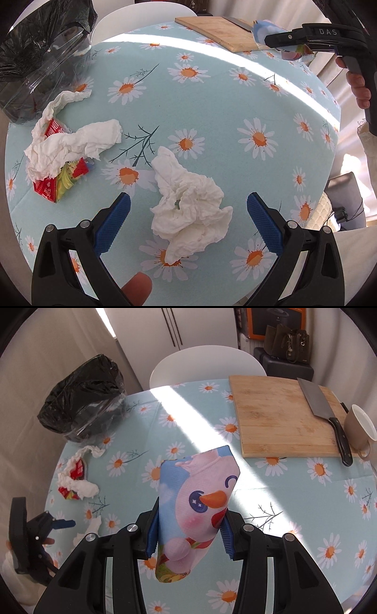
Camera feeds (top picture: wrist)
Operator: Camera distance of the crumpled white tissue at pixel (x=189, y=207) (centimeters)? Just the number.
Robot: 11.1
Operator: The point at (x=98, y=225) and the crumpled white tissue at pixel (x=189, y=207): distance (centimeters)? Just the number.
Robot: 7.0
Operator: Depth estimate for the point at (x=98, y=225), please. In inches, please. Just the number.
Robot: 2.5
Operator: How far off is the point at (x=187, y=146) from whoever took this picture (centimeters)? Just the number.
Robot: 16.8
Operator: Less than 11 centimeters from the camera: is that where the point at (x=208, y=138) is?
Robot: No.
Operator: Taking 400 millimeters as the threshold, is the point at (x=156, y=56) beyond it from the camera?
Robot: No.
